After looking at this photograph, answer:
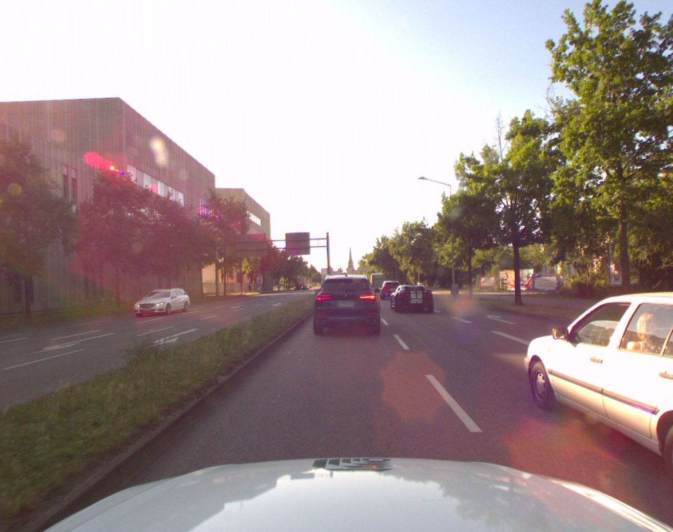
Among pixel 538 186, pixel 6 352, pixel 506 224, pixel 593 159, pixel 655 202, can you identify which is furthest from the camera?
pixel 506 224

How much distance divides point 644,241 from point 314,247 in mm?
43301

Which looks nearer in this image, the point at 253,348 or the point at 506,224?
the point at 253,348

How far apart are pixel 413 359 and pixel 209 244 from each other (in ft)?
156

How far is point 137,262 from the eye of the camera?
43.1m

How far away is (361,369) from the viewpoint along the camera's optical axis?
829 cm

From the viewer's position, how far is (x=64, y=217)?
2534cm

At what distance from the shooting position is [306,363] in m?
8.86

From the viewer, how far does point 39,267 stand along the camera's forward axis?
81.2ft

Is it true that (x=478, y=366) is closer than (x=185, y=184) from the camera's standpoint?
Yes

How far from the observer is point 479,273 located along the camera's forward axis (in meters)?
65.4

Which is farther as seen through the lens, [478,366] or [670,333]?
[478,366]

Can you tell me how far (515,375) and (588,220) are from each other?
12.3 m

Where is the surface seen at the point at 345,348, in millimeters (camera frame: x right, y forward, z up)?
(211, 11043, -1904)

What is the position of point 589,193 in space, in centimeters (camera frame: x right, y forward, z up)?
(880, 1637, 248)

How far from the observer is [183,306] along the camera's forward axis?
29610 mm

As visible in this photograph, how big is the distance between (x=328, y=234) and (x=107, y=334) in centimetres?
4664

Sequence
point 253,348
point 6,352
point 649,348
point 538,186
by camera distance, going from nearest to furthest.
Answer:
point 649,348 < point 253,348 < point 6,352 < point 538,186

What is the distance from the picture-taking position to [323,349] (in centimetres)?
1082

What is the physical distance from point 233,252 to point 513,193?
51.9 meters

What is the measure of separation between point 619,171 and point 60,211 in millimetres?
25818

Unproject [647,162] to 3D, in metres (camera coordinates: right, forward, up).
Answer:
(8.84, 13.37, 2.90)

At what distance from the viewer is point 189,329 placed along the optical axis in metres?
16.6
